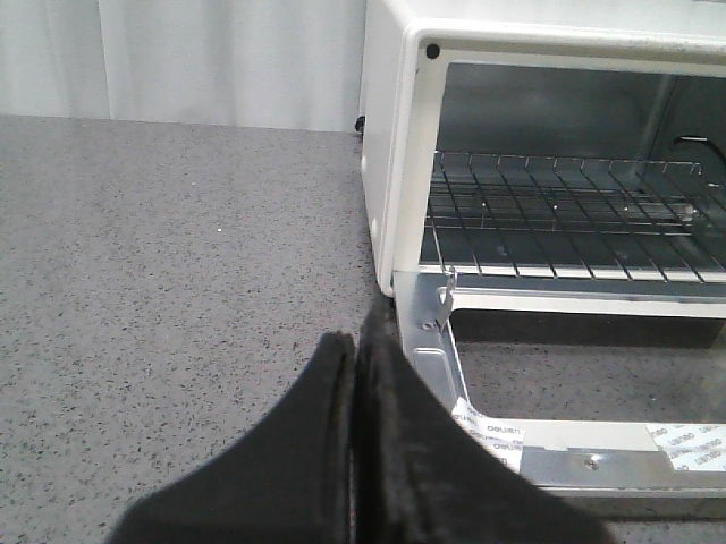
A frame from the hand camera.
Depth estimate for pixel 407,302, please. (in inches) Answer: That's 14.1 inches.
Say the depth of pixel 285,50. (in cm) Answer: Maybe 68.1 centimeters.
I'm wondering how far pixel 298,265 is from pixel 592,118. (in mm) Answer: About 359 millimeters.
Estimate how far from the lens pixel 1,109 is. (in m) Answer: It's 0.693 meters away.
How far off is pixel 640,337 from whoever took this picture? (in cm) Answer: I'd estimate 40.5 centimeters.
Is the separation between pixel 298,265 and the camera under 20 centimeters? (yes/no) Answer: No.
